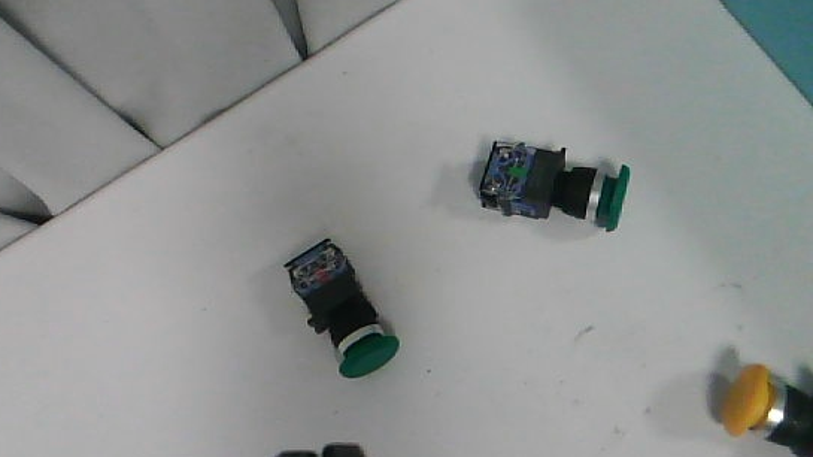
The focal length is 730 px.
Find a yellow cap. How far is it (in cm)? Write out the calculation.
Position in the image: (751, 396)
Edge pixels: (732, 433), (765, 368)
Size in pixels = √((765 - 732)² + (433 - 368)²) = 73 px
Real size ≈ 3.7 cm
Distance from the camera = focal length · real size / size in pixels = 730 · 3.7 / 73 = 37.0 cm
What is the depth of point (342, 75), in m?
0.488
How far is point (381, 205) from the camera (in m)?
0.460
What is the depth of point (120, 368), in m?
0.460
